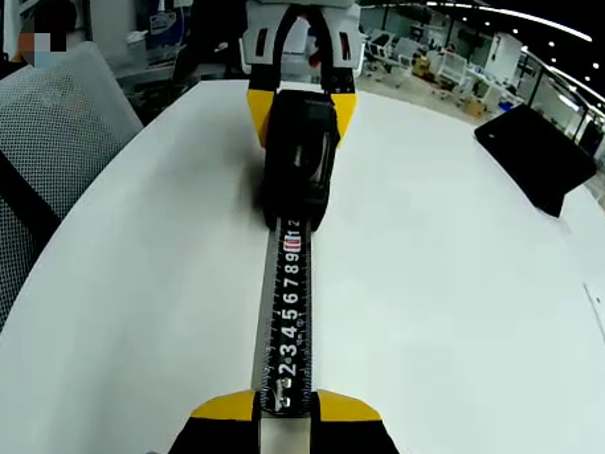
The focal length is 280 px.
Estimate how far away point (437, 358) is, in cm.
14.6
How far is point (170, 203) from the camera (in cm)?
21.2
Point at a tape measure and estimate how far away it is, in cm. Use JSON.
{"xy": [287, 363], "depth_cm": 12.7}
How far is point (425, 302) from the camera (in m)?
0.172
